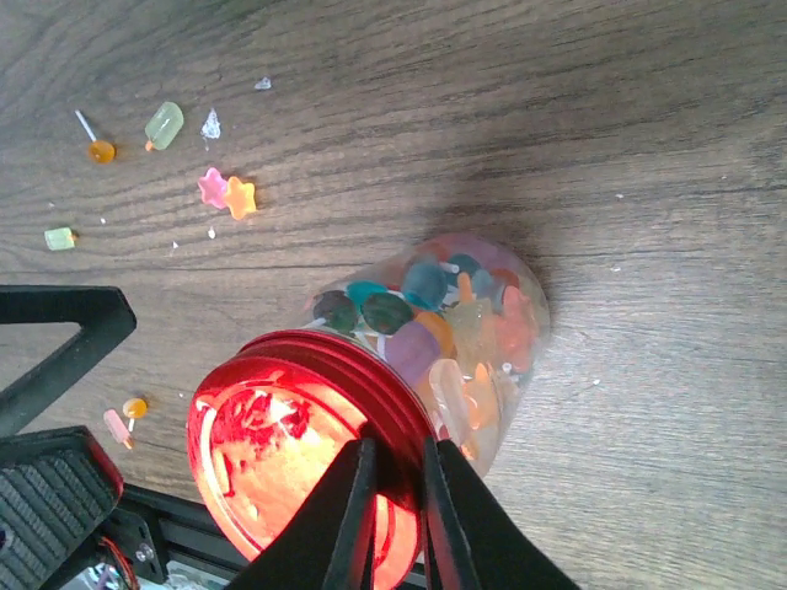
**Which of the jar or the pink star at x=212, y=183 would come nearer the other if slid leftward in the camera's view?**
The jar

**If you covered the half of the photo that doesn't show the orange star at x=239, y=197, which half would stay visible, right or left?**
Left

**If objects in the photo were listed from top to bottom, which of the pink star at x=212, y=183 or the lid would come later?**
The lid

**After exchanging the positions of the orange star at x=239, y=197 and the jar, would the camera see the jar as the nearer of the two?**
No

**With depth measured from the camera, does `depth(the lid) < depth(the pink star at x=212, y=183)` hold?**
Yes

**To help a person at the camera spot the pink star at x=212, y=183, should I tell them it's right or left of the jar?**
Left

